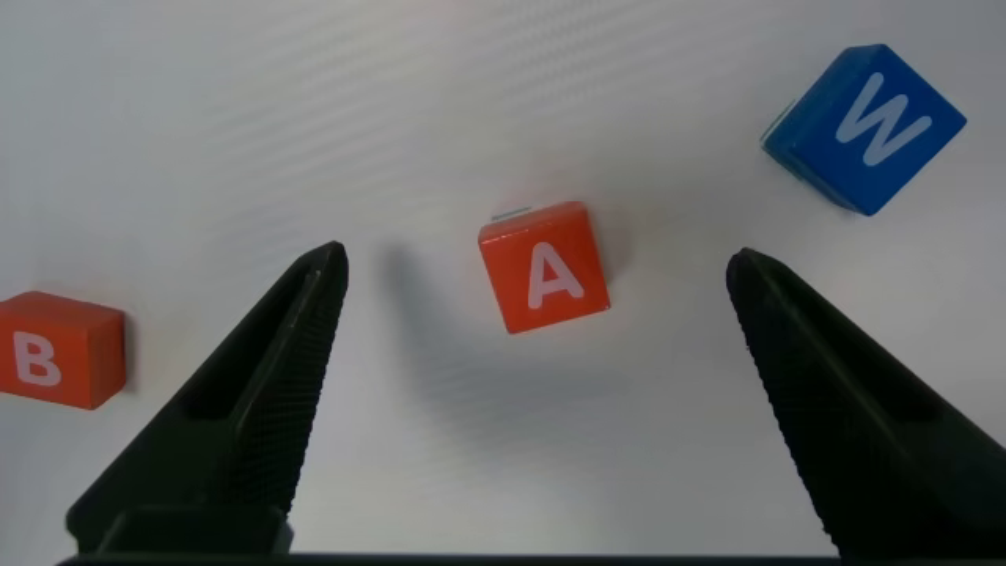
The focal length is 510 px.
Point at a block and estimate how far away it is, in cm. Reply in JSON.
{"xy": [544, 269], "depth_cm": 13.6}
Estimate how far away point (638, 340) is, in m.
0.158
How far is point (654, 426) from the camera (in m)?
0.169
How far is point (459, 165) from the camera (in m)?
0.142
